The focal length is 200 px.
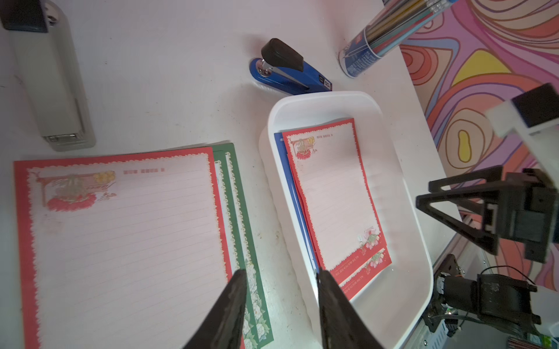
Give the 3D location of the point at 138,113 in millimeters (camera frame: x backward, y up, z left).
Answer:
(-233, 65, 170)

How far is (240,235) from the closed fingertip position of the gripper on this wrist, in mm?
175

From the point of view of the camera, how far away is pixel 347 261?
33.9cm

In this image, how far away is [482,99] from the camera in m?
0.541

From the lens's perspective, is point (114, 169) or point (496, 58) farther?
point (496, 58)

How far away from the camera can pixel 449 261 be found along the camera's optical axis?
49.5 centimetres

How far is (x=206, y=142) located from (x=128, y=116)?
0.090m

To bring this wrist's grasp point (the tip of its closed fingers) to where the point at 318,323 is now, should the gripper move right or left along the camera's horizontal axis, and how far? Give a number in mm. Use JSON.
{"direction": "right", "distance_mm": 48}

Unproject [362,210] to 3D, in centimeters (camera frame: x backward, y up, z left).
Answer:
(-38.1, -7.0, -15.9)

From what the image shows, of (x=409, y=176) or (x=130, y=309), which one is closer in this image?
(x=130, y=309)

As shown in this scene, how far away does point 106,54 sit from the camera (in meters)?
0.228

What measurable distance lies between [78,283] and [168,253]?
7.3 centimetres

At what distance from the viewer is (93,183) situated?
20.0 cm

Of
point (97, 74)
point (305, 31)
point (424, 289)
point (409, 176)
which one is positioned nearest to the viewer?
point (97, 74)

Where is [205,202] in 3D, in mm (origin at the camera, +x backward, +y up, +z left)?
(-248, -37, 95)

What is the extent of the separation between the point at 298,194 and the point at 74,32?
1.088 ft

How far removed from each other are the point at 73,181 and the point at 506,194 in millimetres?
422

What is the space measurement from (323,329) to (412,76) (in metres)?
0.806

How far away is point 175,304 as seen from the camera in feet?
0.701

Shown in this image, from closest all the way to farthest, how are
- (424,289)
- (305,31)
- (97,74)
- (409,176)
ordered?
(97,74) → (424,289) → (305,31) → (409,176)

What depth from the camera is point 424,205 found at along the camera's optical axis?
0.243 metres

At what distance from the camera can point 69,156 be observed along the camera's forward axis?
193 mm

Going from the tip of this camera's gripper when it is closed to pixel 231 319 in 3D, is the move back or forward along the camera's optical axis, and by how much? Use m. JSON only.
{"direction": "back", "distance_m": 0.026}

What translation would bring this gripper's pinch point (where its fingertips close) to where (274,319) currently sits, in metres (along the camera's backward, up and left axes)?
(-0.166, -0.135, 0.008)

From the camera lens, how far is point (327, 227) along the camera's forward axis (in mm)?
333

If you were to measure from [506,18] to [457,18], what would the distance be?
0.101 m

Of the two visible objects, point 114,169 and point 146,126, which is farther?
point 146,126
